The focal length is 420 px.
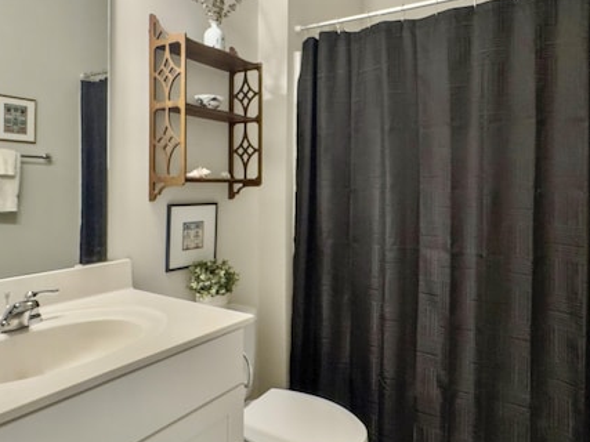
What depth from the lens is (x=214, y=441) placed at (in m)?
1.13

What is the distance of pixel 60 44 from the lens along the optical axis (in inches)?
49.6

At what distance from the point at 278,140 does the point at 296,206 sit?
1.01 ft

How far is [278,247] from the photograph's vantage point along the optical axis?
6.29 ft

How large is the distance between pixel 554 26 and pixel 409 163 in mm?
654

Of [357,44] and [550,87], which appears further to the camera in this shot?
[357,44]

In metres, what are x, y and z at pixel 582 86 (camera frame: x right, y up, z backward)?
(0.90, 0.42, -1.22)

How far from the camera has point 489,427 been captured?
1.47 m

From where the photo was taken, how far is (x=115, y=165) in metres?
1.42

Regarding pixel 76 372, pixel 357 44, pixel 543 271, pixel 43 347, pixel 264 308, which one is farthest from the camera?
pixel 264 308

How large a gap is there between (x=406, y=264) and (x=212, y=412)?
88 centimetres

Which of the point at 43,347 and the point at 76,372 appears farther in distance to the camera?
the point at 43,347

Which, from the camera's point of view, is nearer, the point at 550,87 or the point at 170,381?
the point at 170,381

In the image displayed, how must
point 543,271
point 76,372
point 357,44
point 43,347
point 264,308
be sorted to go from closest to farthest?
point 76,372, point 43,347, point 543,271, point 357,44, point 264,308

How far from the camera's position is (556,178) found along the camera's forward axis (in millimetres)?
1288

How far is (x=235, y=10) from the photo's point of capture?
179 cm

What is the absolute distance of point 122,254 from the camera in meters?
1.46

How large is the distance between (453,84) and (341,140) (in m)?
0.50

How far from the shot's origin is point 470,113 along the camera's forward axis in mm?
1430

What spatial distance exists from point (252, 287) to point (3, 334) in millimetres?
1053

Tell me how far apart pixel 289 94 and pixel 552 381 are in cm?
148

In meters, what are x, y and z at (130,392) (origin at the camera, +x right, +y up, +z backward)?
(-0.33, -0.35, -0.91)

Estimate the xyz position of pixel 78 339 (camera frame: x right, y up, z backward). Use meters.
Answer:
(-0.56, -0.30, -1.16)
